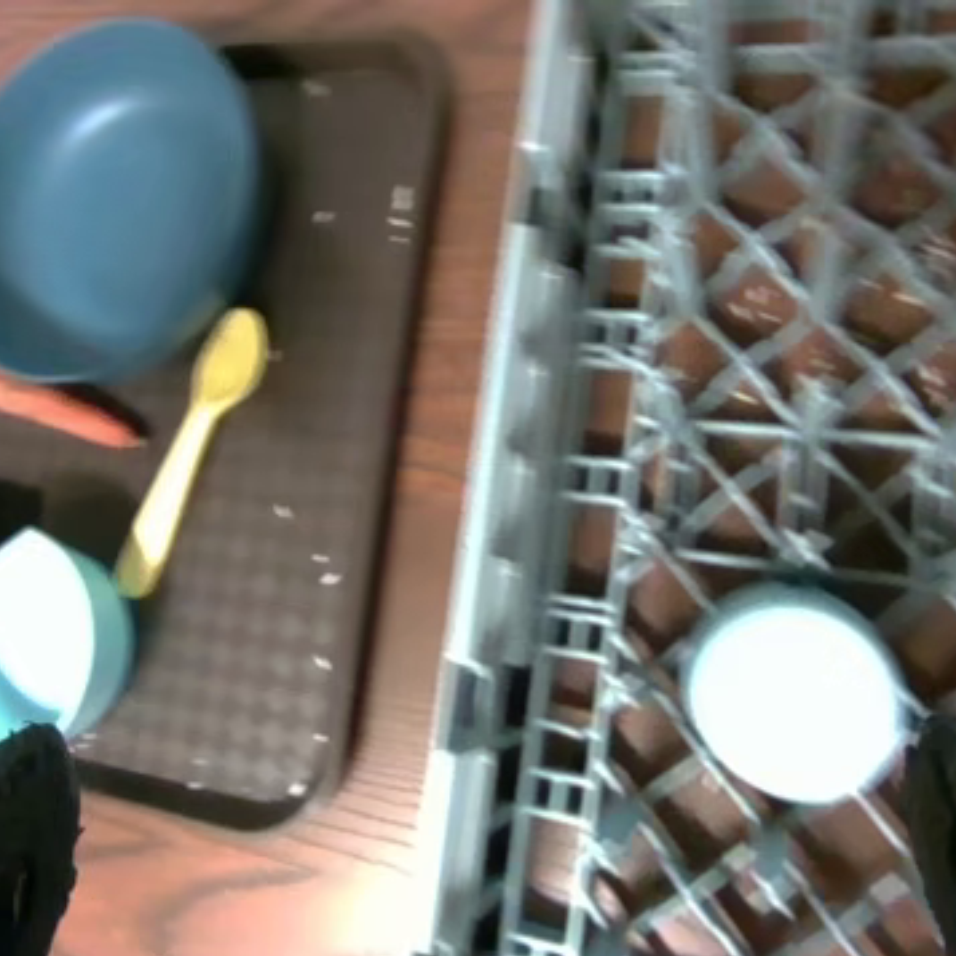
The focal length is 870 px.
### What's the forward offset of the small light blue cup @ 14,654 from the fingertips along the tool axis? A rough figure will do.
0.31 meters or so.

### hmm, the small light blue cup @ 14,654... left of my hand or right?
The answer is left.

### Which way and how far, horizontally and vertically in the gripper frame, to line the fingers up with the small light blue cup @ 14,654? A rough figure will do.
Move the gripper 0.25 meters to the left and 0.21 meters down.

